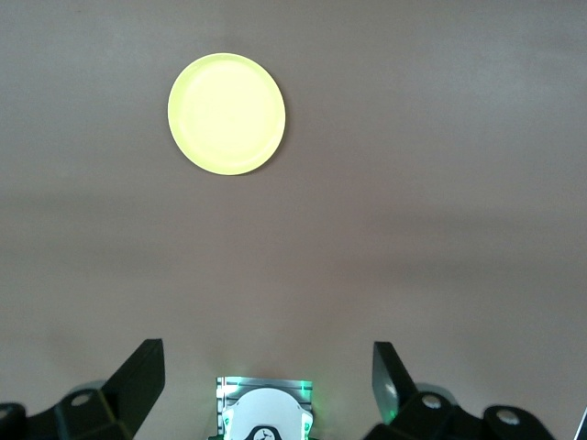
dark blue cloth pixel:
not in view
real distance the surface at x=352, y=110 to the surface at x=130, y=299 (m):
0.53
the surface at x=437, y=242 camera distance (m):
0.63
